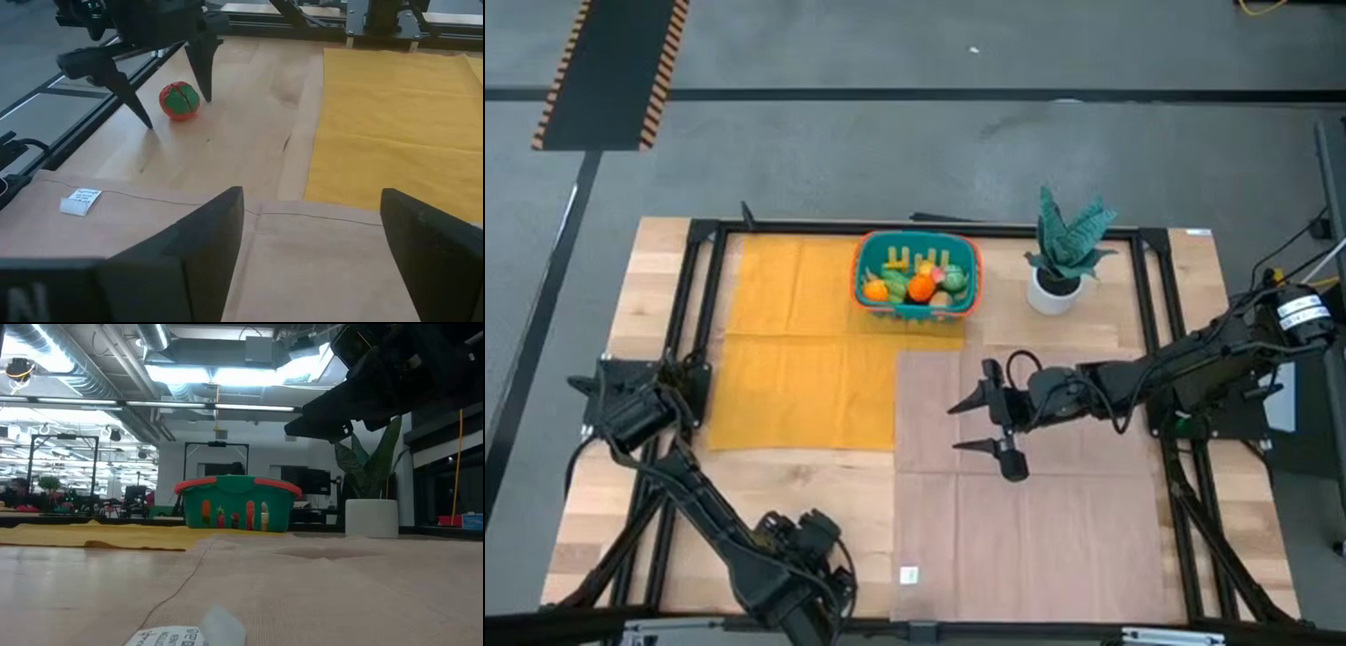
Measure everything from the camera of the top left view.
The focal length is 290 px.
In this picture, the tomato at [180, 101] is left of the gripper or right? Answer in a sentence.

Horizontally, the tomato at [180, 101] is offset from the gripper to the left.

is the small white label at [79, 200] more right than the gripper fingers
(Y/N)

N

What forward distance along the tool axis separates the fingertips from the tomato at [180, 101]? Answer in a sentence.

For the fingertips to be even with the tomato at [180, 101], the arm must advance 23.6 centimeters.

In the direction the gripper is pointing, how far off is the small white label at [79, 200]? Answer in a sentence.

Projected onto the approach axis, the distance from the fingertips to the small white label at [79, 200] comes to 13.7 centimeters.

